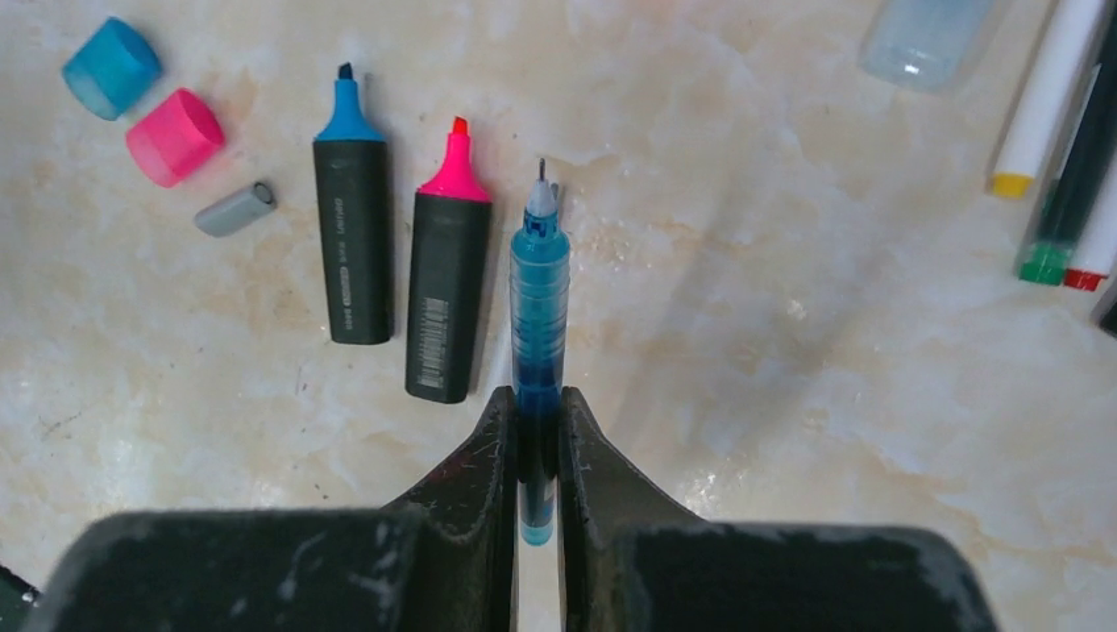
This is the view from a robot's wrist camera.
farther object (the blue pen seen at (540,244) | the blue cap seen at (113,69)) ... blue cap
the blue cap seen at (113,69) end-to-end length (millimetres) ... 35
